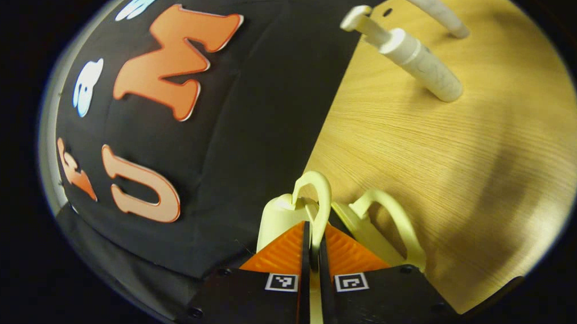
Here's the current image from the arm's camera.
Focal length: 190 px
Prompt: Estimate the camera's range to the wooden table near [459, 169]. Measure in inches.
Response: 5.2

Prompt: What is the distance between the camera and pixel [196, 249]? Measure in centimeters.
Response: 62.4

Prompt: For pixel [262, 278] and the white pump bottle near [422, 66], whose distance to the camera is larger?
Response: white pump bottle near [422, 66]

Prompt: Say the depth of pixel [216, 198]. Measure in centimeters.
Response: 59.3

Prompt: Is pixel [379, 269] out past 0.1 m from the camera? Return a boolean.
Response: False

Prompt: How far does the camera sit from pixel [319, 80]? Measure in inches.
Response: 21.5

